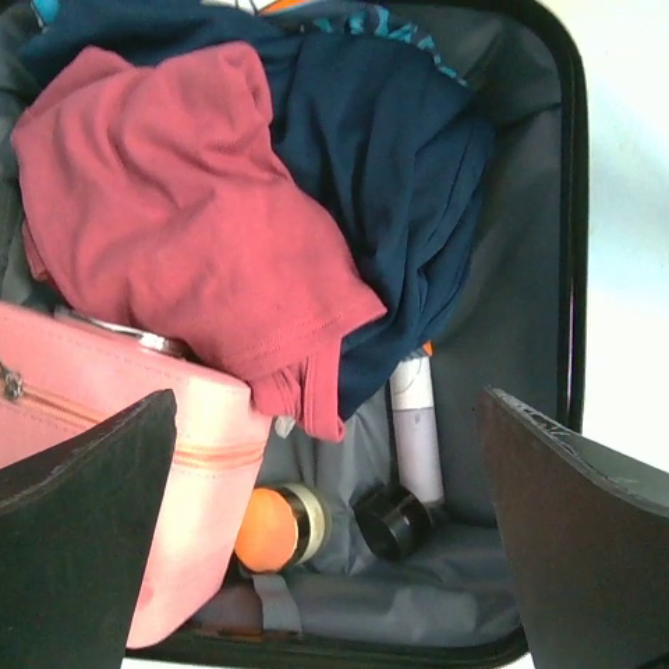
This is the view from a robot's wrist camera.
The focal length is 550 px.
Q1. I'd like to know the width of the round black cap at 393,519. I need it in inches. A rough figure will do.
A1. 2 in.

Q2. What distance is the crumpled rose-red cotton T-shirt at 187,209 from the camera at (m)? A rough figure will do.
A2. 0.30 m.

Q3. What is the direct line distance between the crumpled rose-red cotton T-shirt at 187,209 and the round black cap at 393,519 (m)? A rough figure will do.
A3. 0.24 m.

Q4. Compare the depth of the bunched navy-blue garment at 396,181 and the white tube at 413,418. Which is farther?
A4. The white tube.

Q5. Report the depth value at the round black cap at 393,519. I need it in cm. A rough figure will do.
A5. 36 cm.

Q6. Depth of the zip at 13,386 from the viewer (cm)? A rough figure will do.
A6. 28 cm.

